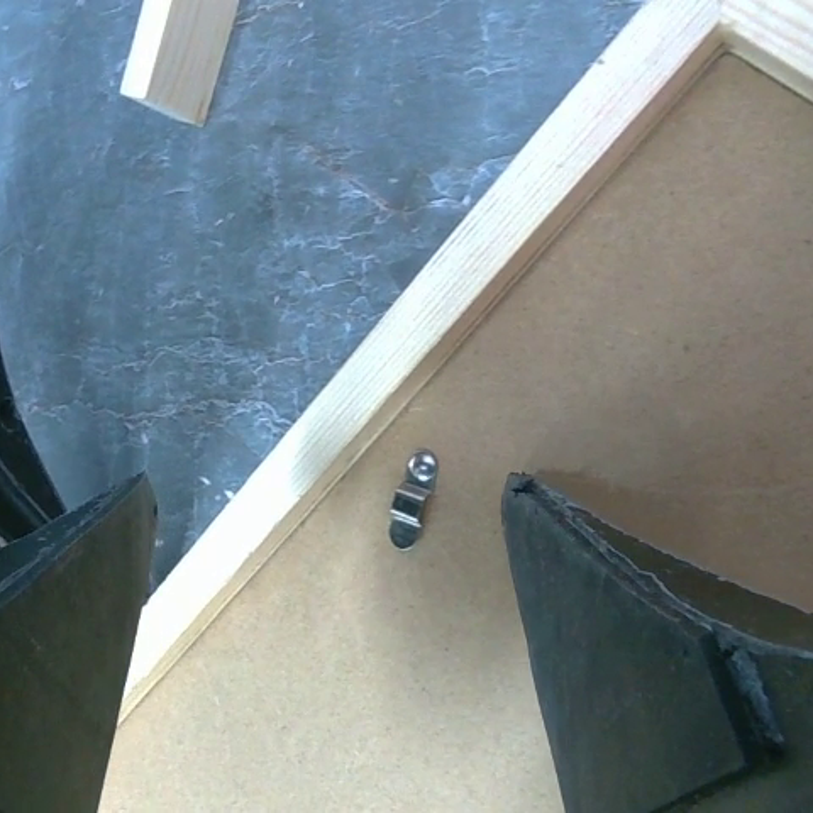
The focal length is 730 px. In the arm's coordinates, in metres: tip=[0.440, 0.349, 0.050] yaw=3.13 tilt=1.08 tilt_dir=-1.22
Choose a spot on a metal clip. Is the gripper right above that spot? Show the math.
Metal clip: pixel (420, 475)
Where the gripper would land: (396, 488)
Gap right in the picture ≈ 0.006 m
Gap up in the picture ≈ 0.003 m
Picture right, in the arm's axes = (cos(yaw), sin(yaw)) = (cos(3.13), sin(3.13)) = (-1.000, 0.012)
Picture up, in the arm's axes = (-sin(yaw), cos(yaw)) = (-0.012, -1.000)
Move = gap right · picture right + gap up · picture up = 0.006 · (-1.000, 0.012) + 0.003 · (-0.012, -1.000) = (-0.006, -0.003) m
Target = tip + move = (0.440, 0.349) + (-0.006, -0.003) = (0.434, 0.346) m
Distance to move = √((-0.006)² + (-0.003)²) = 0.007 m
Lined up (within 0.02 m)? 0.007 < 0.02, so yes
